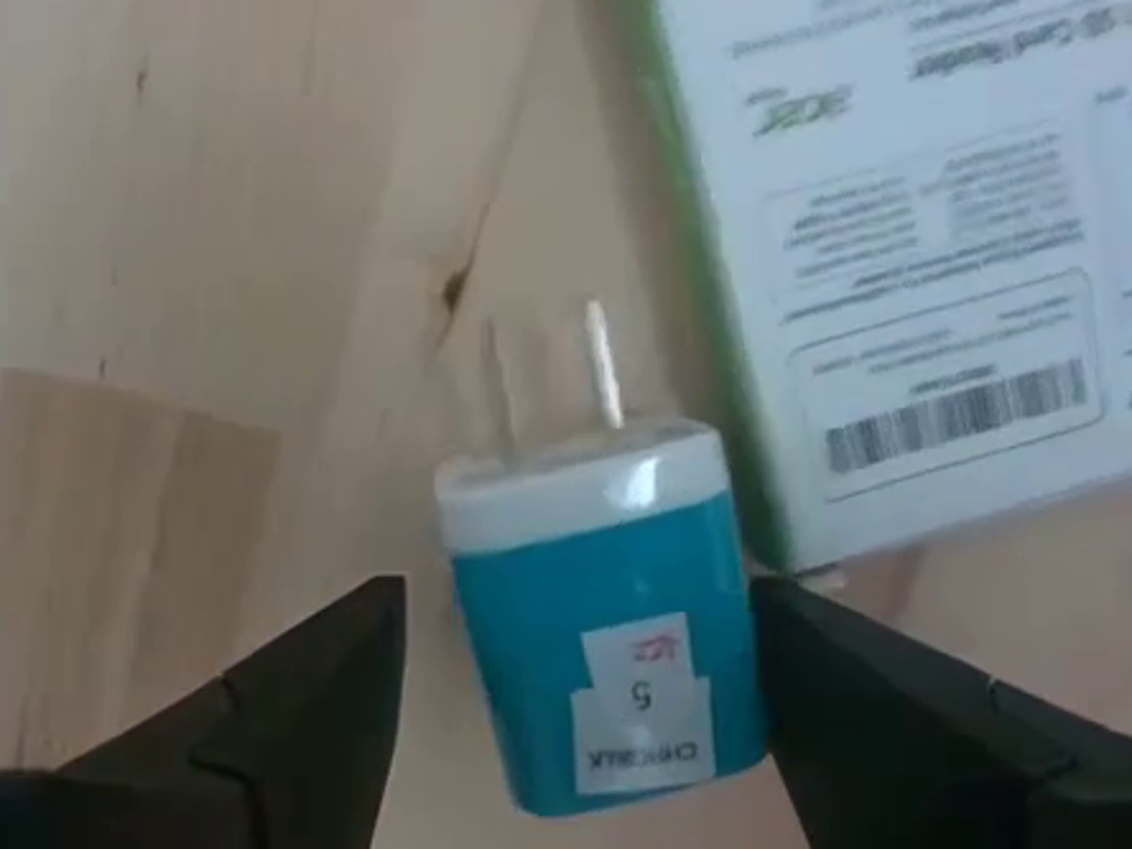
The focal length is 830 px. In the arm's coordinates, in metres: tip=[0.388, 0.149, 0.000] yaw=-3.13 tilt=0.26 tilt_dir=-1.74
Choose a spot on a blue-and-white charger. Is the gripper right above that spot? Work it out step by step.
Blue-and-white charger: at (602, 620)
Spot straight below the gripper: (579, 603)
Error right in the image ~ 0.000 m
Error up in the image ~ 0.004 m
Image right, in the arm's axes = (cos(yaw), sin(yaw)) = (cos(-3.13), sin(-3.13)) = (-1.000, -0.012)
Image up, in the arm's axes = (-sin(yaw), cos(yaw)) = (0.012, -1.000)
Move = error right * image right + error up * image up = 0.000 * (-1.000, -0.012) + 0.004 * (0.012, -1.000) = (0.000, -0.004) m
Target = tip + move = (0.388, 0.149) + (0.000, -0.004) = (0.388, 0.145) m
Distance to move = sqrt(0.000**2 + (-0.004)**2) = 0.004 m
Lined up (within 0.02 m)? 0.004 < 0.02, so yes
